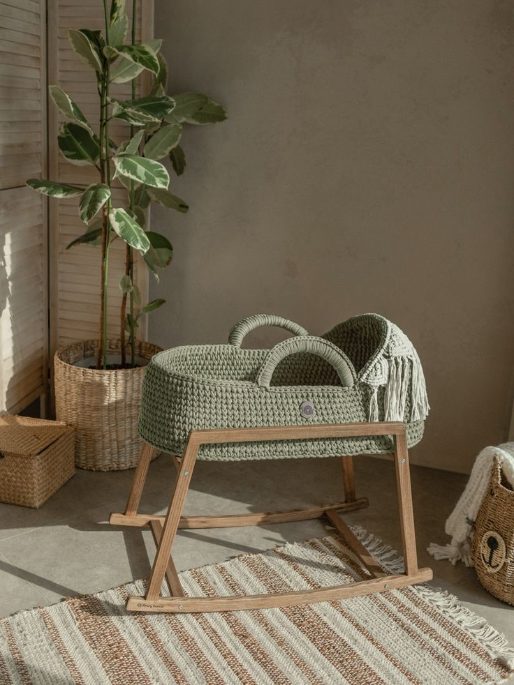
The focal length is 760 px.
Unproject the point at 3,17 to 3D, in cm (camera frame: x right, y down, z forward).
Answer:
(-81, -104, 242)

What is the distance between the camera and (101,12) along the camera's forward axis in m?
2.64

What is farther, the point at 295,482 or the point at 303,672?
the point at 295,482

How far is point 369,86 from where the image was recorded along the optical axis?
8.29 feet

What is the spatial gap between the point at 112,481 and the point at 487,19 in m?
1.92

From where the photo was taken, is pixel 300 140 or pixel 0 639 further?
pixel 300 140

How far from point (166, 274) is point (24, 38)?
0.95m

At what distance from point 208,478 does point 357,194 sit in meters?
1.11

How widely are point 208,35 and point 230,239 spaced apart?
71 centimetres

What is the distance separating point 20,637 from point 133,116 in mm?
1506

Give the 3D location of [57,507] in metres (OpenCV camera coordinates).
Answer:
(-0.62, 0.52, 2.37)

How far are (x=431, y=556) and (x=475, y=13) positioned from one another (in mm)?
1672

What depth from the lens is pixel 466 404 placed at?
2.68 m

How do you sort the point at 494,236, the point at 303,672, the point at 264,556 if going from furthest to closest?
the point at 494,236 → the point at 264,556 → the point at 303,672

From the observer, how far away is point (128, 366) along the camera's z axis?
274 centimetres

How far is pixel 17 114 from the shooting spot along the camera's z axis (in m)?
2.55

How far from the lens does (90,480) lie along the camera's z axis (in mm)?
2555

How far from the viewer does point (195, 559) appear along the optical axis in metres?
2.11

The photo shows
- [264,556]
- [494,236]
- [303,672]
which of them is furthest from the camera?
[494,236]

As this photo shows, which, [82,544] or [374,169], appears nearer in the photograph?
[82,544]

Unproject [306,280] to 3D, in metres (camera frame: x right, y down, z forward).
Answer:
(0.18, -0.23, 2.76)

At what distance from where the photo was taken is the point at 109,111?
105 inches

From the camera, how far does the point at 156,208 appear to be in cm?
288
